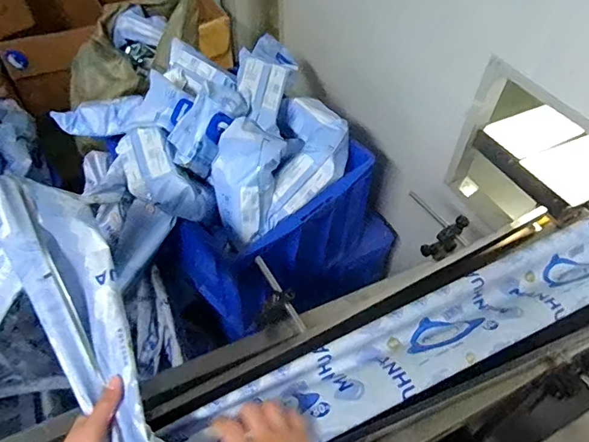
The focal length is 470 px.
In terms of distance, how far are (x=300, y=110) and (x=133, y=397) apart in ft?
2.767

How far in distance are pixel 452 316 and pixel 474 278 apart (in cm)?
6.4

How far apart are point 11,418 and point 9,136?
880 millimetres

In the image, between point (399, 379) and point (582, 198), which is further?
point (582, 198)

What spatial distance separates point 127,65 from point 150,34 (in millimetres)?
141

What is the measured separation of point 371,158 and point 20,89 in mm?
1740

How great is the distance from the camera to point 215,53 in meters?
2.275

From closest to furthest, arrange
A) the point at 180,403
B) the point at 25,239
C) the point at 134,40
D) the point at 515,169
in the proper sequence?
the point at 25,239 < the point at 180,403 < the point at 515,169 < the point at 134,40

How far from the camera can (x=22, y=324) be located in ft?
3.038

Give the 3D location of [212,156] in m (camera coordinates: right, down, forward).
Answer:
(-0.178, -0.140, 1.013)

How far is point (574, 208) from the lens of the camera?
0.927 meters

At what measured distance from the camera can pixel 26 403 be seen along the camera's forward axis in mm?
1067

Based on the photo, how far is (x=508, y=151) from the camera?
3.424ft

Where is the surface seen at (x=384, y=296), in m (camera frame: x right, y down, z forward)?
(0.142, 0.120, 0.740)

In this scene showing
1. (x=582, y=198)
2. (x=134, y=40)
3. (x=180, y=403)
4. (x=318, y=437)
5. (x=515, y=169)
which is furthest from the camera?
(x=134, y=40)

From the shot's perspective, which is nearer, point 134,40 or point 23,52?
point 134,40

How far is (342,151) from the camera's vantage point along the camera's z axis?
44.37 inches

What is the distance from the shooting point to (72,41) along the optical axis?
6.873 feet

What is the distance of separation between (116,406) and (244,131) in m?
0.638

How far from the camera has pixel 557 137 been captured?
3.407 ft

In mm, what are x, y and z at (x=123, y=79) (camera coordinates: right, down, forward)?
(-559, -462, 1521)

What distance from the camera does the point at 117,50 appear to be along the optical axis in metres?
1.608

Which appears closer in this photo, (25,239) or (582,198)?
(25,239)
